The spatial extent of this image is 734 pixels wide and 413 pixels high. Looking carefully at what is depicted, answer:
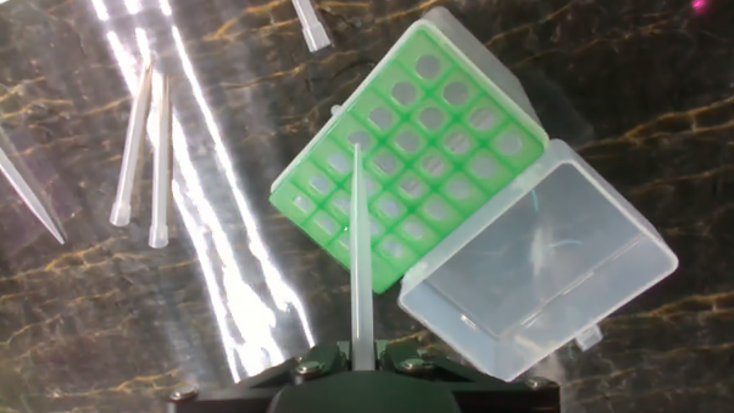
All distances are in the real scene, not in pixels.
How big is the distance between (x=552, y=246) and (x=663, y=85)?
13.6 cm

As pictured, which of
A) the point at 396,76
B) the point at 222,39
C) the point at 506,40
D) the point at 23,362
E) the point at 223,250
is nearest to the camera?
the point at 396,76

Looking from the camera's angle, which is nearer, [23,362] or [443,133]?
[443,133]

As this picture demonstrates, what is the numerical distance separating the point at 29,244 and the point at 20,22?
204 millimetres

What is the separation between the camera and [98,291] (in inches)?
20.75

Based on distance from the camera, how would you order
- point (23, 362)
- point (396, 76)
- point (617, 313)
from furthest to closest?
point (23, 362) > point (617, 313) > point (396, 76)

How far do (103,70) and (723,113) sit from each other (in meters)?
0.445

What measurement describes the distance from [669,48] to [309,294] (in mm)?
329

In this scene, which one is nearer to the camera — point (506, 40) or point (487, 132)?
point (487, 132)

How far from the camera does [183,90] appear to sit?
16.70 inches

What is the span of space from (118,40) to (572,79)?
13.00 inches

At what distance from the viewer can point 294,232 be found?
0.459m

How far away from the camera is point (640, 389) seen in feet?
1.502

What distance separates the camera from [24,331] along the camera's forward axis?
1.868 ft

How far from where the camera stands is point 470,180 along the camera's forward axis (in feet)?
0.885

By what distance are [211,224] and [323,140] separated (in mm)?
228

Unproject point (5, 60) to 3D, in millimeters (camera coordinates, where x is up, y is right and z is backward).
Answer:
(117, -288, -441)

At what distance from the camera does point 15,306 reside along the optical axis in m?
0.556

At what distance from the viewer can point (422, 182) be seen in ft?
0.902

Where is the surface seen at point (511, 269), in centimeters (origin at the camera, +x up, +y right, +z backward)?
(-5.0, 11.4, -43.5)

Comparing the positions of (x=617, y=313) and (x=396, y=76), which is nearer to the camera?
(x=396, y=76)

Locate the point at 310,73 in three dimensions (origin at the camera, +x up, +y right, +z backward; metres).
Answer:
(0.097, -0.041, -0.400)

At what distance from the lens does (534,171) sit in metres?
0.271
